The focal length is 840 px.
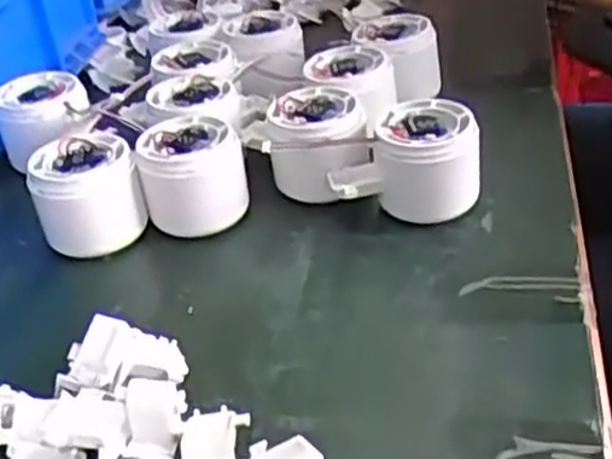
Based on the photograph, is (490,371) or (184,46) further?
(184,46)

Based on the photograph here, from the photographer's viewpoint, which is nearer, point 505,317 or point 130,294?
point 505,317

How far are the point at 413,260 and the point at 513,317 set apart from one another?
6.8 centimetres

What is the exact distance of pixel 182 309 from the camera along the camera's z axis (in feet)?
1.411

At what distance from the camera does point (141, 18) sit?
75.6 centimetres

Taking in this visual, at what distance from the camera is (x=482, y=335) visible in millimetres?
390

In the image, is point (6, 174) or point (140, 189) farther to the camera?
point (6, 174)

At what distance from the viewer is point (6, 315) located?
0.441 m

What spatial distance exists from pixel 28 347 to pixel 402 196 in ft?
0.678

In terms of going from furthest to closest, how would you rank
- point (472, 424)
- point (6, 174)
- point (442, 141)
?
1. point (6, 174)
2. point (442, 141)
3. point (472, 424)

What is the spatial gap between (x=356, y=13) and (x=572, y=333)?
0.415 m

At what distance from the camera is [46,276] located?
46.7 cm

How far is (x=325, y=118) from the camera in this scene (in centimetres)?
48.0

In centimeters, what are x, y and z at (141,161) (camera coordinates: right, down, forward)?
(-8.9, -3.7, 46.4)

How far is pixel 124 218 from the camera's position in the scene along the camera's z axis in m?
0.469

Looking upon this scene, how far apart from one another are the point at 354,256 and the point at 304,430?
121 millimetres

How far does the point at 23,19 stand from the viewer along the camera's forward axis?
0.594 m

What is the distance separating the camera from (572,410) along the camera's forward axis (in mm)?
345

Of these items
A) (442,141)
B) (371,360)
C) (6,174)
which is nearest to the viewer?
(371,360)

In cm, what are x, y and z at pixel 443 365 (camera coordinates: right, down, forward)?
(6.2, 6.1, 37.8)

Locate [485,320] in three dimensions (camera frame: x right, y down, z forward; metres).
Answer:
(0.086, 0.043, 0.398)

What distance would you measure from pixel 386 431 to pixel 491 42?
0.491 meters

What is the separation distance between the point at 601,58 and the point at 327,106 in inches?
9.05
